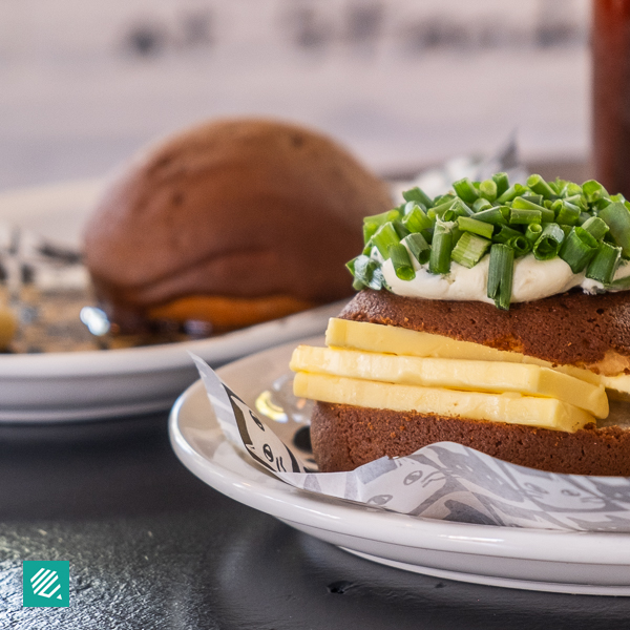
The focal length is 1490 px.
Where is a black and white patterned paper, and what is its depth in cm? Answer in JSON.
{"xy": [498, 488], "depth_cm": 32.7}
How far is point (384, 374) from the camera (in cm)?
36.6
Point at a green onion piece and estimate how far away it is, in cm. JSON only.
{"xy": [501, 275], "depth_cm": 35.4}
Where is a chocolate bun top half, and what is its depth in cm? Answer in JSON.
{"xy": [569, 332], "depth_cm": 36.0}
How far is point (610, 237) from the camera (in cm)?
36.7
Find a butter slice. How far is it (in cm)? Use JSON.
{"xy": [454, 374], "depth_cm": 35.9}
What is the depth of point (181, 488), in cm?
40.1
